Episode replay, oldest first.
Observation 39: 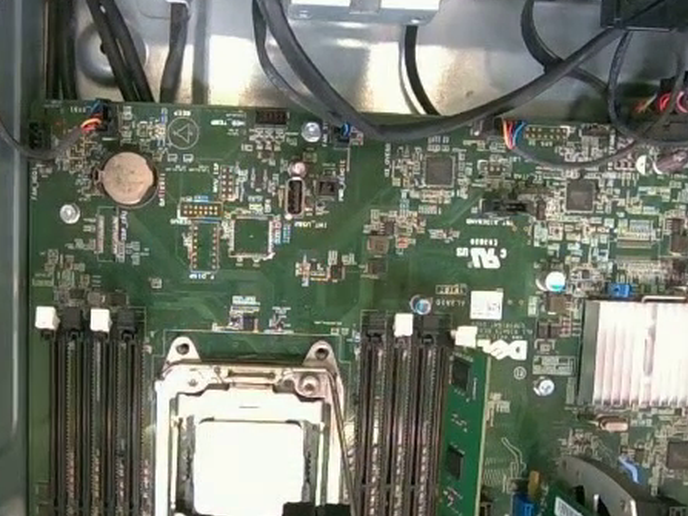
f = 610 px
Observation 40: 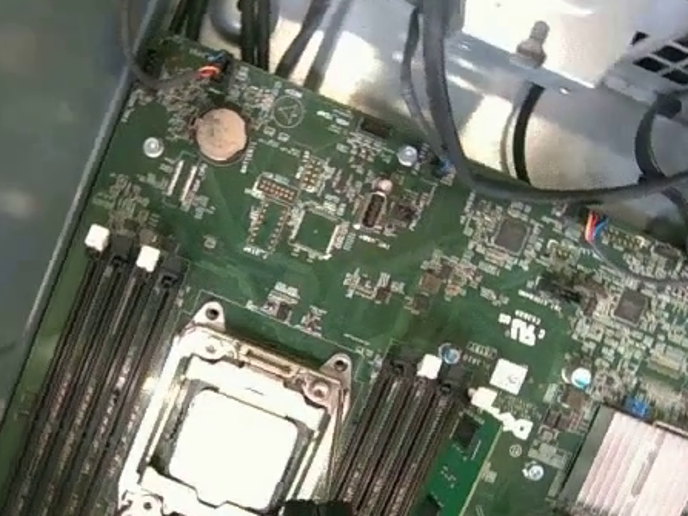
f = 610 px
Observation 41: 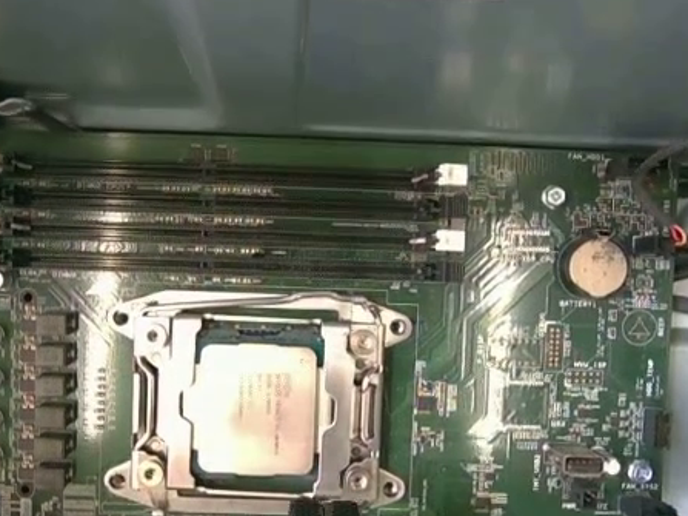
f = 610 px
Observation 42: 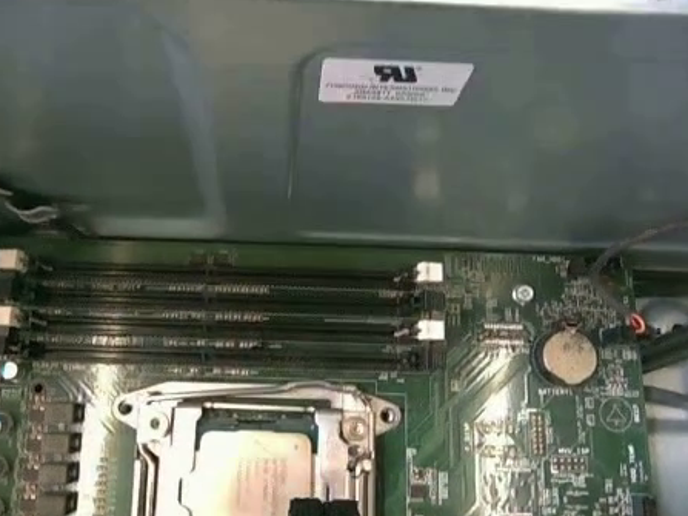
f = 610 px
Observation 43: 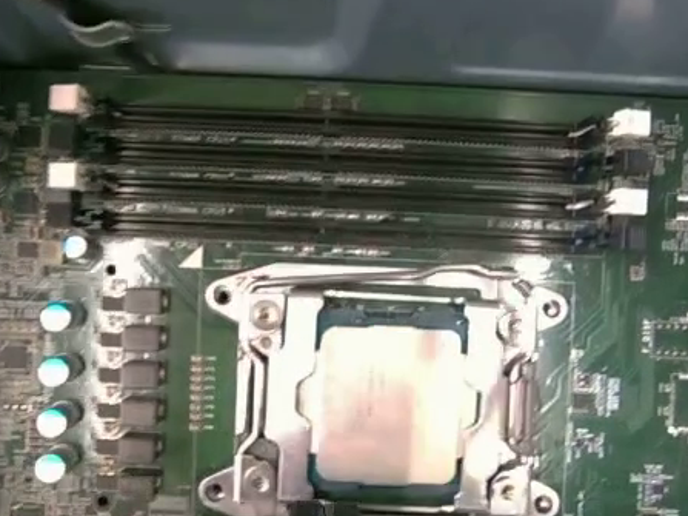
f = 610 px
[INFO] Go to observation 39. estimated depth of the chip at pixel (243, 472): 23.6 cm
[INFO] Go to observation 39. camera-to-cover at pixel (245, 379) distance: 23.8 cm
